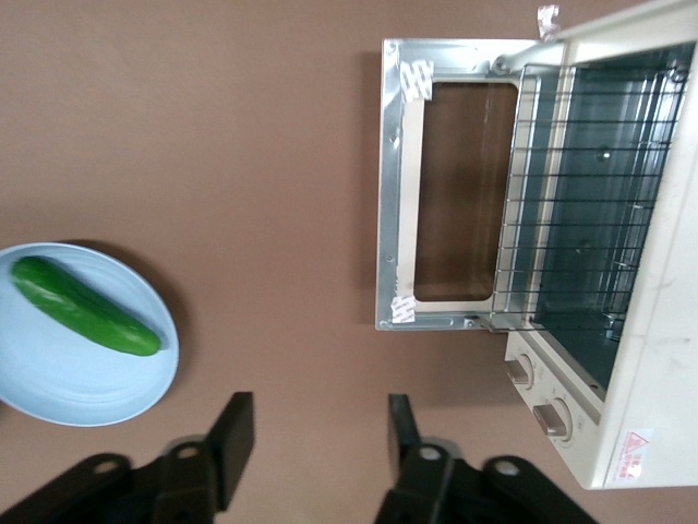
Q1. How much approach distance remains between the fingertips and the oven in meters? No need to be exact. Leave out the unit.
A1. 0.28

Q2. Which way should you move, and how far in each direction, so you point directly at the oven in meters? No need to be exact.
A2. right 0.20, then up 0.07

